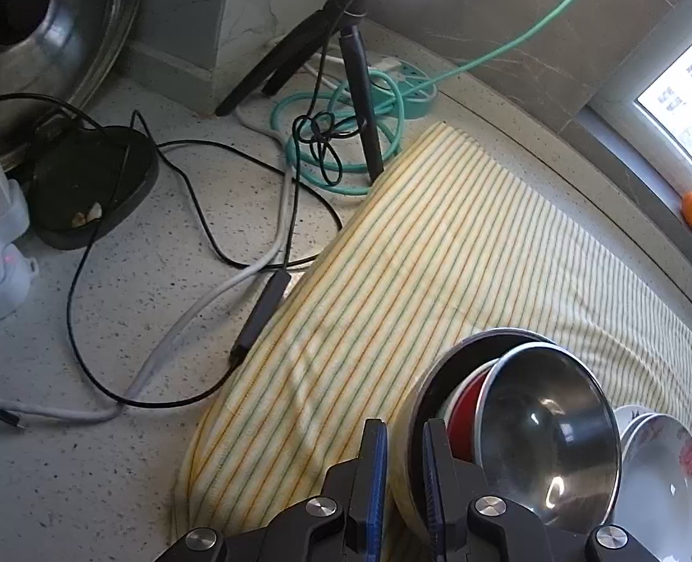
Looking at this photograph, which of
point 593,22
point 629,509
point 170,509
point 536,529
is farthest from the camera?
point 593,22

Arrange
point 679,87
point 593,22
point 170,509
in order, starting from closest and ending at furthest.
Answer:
point 170,509 → point 593,22 → point 679,87

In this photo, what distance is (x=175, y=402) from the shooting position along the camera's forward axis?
0.736ft

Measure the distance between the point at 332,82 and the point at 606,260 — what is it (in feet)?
1.332

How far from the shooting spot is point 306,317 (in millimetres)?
257

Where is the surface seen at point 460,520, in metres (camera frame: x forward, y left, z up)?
(0.068, -0.022, -0.049)

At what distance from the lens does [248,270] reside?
10.48 inches

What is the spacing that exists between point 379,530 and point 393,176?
311mm

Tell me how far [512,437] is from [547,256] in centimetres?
26.3

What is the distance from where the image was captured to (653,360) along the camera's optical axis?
1.104 feet

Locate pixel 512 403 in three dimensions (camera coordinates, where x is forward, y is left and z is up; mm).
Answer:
(165, -77, -57)

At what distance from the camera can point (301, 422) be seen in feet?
0.729

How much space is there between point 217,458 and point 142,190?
229mm

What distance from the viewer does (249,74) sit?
1.079 feet

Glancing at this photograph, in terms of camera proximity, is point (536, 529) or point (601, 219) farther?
point (601, 219)

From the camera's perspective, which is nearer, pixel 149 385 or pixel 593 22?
pixel 149 385

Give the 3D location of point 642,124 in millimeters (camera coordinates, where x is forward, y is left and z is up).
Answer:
(489, -483, 288)

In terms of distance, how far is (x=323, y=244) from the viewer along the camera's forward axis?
0.333 metres

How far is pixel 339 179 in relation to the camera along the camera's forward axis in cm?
34.3

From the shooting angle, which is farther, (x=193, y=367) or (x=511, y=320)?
(x=511, y=320)

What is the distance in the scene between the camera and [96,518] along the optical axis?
0.182 m

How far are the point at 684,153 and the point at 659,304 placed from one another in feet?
1.066

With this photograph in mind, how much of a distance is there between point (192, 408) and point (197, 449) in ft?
0.135
